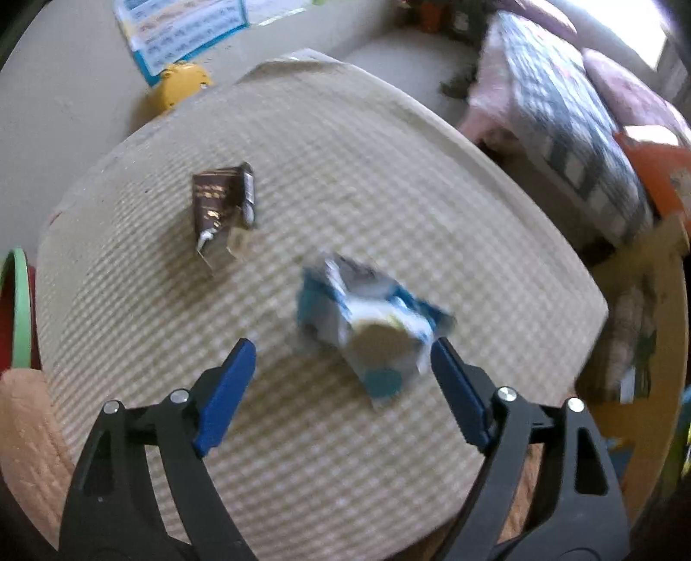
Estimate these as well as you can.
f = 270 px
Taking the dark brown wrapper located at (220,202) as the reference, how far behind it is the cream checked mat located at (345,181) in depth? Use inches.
1.1 inches

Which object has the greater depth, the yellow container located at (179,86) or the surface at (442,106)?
the surface at (442,106)

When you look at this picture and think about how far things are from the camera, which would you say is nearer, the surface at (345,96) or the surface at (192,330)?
the surface at (192,330)

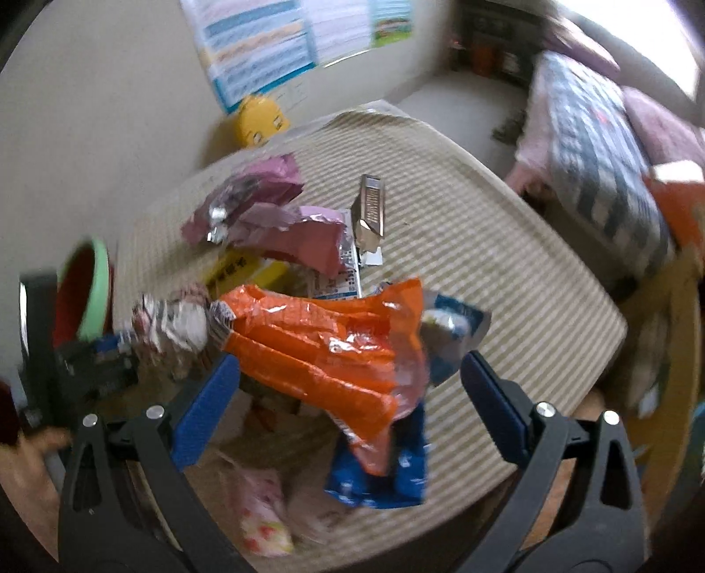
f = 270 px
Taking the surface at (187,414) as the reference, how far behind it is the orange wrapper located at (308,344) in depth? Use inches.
2.2 inches

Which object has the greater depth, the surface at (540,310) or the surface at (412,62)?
the surface at (412,62)

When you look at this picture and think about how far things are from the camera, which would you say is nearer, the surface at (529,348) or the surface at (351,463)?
the surface at (351,463)

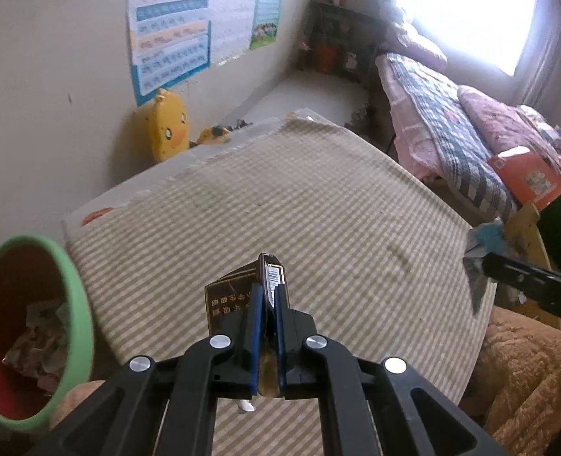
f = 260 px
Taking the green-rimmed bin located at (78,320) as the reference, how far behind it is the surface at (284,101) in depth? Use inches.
52.2 inches

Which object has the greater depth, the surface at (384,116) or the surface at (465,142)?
the surface at (384,116)

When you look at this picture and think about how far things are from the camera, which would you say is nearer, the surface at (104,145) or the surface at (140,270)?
the surface at (140,270)

